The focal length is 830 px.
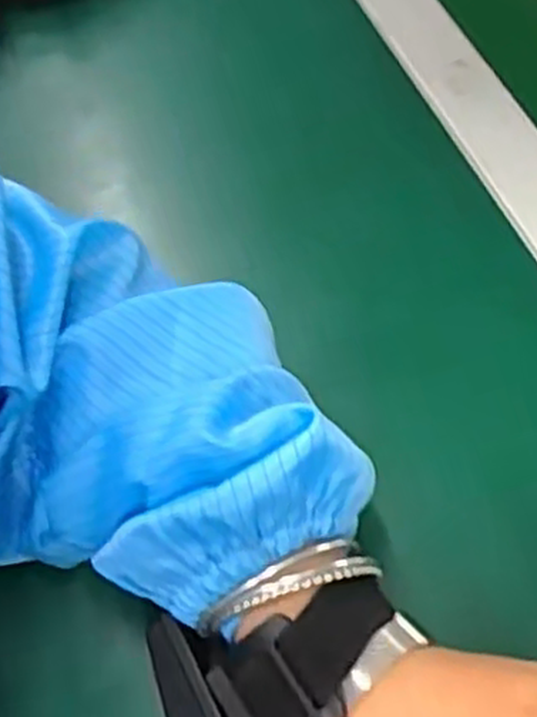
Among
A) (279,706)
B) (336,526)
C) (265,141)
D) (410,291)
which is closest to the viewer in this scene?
(279,706)

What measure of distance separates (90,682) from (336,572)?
0.12 m

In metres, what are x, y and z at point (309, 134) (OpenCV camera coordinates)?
(0.024, -0.128, 0.464)

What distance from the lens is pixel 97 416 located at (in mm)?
302

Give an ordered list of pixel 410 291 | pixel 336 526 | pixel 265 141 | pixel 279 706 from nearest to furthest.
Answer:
pixel 279 706
pixel 336 526
pixel 410 291
pixel 265 141

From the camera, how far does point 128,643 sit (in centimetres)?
34.4

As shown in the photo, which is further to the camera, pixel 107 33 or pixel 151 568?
pixel 107 33

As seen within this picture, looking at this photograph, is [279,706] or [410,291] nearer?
[279,706]

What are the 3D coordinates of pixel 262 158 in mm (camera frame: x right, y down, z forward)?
(-3, -115, 471)

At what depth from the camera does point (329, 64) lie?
18.25 inches

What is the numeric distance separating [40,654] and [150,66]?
32.9cm

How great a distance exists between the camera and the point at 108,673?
33.9 cm

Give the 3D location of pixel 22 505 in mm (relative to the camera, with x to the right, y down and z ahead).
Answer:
(-97, 56, 333)

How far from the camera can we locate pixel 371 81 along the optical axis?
0.46m

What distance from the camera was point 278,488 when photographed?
26.4 cm

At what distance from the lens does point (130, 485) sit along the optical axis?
0.28 meters

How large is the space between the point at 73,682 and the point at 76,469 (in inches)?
3.69

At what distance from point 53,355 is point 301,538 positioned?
0.11 m

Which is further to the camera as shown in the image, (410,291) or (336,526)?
(410,291)

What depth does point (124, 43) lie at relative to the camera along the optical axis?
49.5 cm

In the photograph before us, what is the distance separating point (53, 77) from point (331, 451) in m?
0.34

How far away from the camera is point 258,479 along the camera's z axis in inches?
10.40

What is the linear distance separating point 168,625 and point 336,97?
29.6 centimetres
